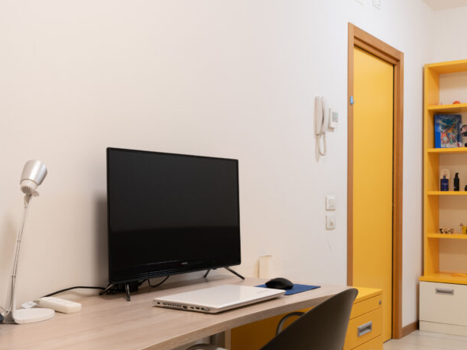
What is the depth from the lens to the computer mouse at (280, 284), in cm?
222.2
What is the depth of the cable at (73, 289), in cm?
191.3
